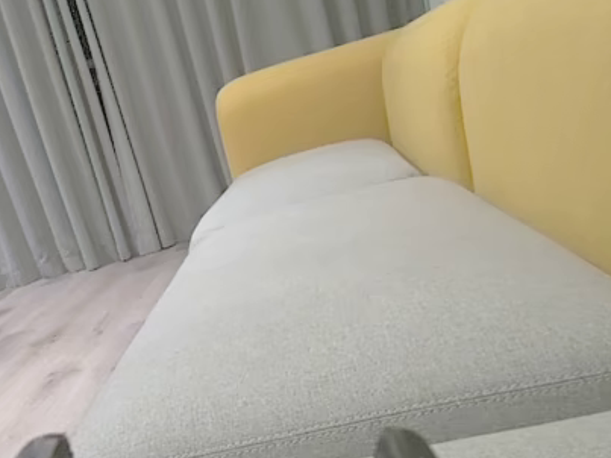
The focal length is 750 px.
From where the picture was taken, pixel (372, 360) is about 64.8 centimeters away.
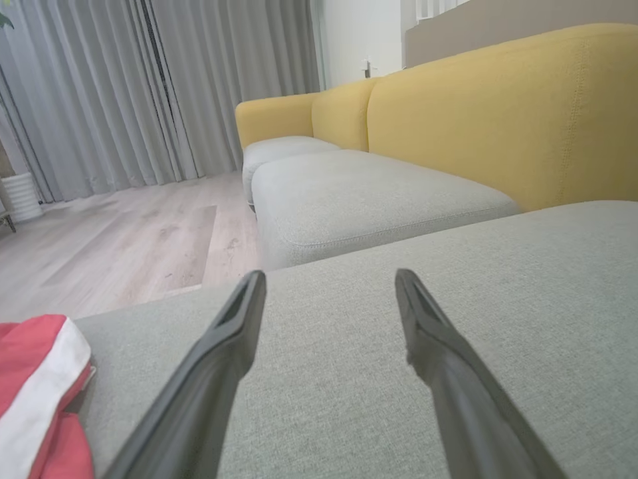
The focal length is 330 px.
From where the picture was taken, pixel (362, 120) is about 167.1 centimeters away.
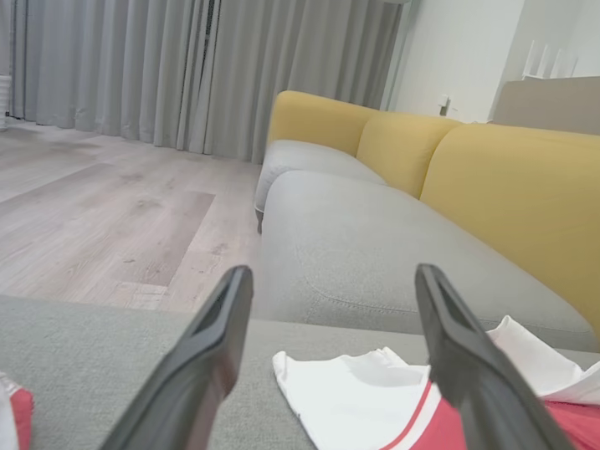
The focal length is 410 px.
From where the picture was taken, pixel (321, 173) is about 151.2 centimeters away.
